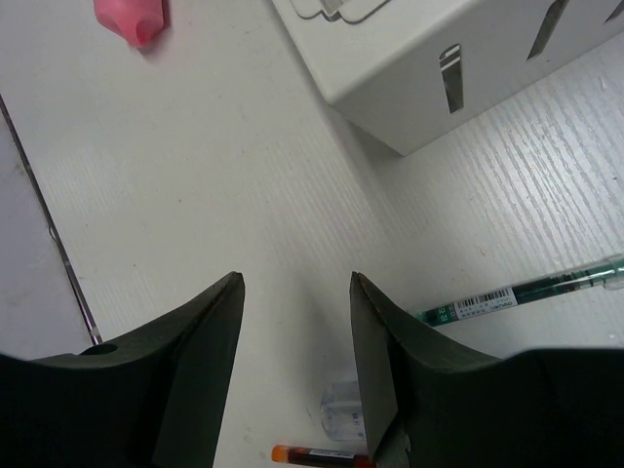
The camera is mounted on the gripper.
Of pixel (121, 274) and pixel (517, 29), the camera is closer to pixel (517, 29).
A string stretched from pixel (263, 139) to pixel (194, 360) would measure 18 cm.
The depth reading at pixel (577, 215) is 18 cm.
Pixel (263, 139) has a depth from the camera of 25 cm.
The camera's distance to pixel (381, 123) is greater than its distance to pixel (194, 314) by 3 cm.
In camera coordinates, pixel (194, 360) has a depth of 9 cm.
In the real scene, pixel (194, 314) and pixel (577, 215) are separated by 18 cm, point to point.
